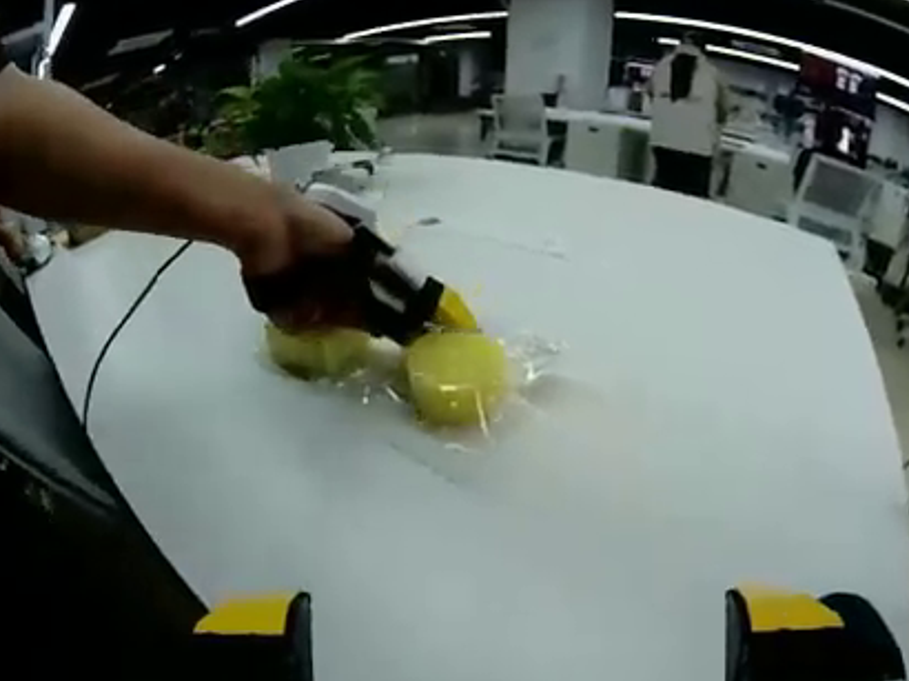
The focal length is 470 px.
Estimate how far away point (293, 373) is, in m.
0.396
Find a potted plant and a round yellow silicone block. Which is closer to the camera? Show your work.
Potted plant: pixel (307, 112), depth ≈ 78.9 cm
Round yellow silicone block: pixel (455, 371), depth ≈ 34.1 cm
Compare the depths: 34.1 < 78.9
Closer: round yellow silicone block
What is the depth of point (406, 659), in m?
0.206
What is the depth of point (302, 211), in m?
0.293
